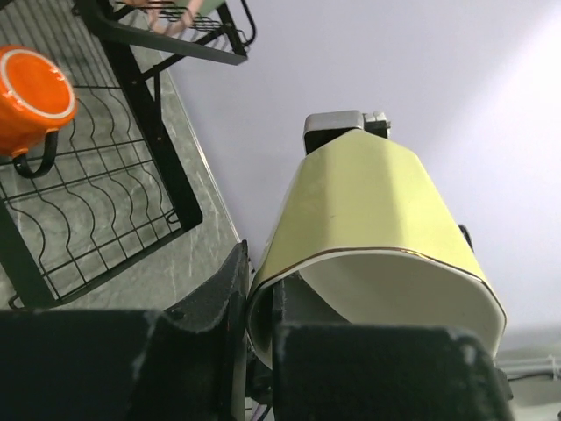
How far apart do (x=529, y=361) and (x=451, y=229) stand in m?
0.83

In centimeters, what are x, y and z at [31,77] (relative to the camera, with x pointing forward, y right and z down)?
(33.2, -24.2, -13.2)

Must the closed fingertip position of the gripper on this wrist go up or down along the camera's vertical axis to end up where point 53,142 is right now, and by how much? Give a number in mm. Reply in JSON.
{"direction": "up", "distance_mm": 91}

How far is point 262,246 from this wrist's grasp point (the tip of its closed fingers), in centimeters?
70.3

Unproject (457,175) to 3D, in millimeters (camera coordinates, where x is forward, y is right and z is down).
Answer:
(671, 350, -73)

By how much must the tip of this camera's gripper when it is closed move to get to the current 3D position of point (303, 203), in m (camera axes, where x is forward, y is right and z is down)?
(-0.017, 0.015, -0.021)

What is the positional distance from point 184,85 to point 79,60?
0.28m

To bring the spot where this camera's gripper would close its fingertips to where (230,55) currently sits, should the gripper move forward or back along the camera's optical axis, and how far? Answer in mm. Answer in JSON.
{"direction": "forward", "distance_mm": 277}

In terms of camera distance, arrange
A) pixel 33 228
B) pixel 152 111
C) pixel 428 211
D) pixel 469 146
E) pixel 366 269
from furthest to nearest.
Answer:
pixel 469 146 > pixel 152 111 > pixel 33 228 > pixel 366 269 > pixel 428 211

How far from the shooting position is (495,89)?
0.61 meters

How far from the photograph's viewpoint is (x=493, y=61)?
59.5 cm

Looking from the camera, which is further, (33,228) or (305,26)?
(305,26)

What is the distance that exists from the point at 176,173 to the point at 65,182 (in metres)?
0.17

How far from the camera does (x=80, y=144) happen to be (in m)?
0.48

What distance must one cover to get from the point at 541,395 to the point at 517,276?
0.24 metres

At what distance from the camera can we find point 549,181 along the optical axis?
2.068 ft

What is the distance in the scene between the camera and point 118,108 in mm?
559

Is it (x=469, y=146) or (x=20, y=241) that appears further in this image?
(x=469, y=146)

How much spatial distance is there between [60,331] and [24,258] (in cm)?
37.8

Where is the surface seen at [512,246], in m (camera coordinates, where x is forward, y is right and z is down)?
(0.683, 0.468, 0.067)

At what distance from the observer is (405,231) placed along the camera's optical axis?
0.10 meters

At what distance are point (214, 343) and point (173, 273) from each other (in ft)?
1.88

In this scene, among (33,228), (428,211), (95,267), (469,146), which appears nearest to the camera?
(428,211)

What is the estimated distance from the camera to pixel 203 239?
67.9 cm

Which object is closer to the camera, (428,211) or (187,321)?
(187,321)

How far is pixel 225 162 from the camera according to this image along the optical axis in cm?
80.9

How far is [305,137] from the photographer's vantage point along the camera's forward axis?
239mm
